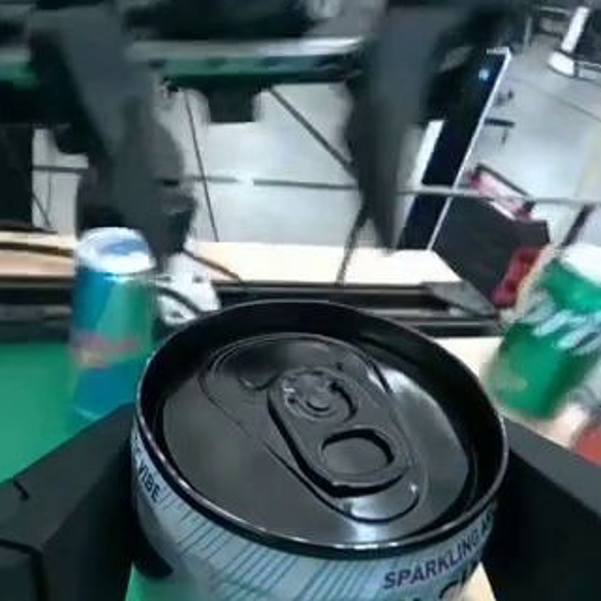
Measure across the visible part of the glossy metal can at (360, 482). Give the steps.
True span: about 5.0 cm
Endpoints: (132, 482), (502, 482)
Apparent span = 502 - 132 = 370 px
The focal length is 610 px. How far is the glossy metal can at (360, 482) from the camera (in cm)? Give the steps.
Depth = focal length * true span / apparent span = 610 * 5.0 / 370 = 8.2 cm
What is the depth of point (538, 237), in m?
2.072
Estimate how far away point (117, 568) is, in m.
0.087
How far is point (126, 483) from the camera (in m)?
0.090
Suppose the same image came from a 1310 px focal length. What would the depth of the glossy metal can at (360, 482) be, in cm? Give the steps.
Depth = focal length * true span / apparent span = 1310 * 5.0 / 370 = 17.7 cm
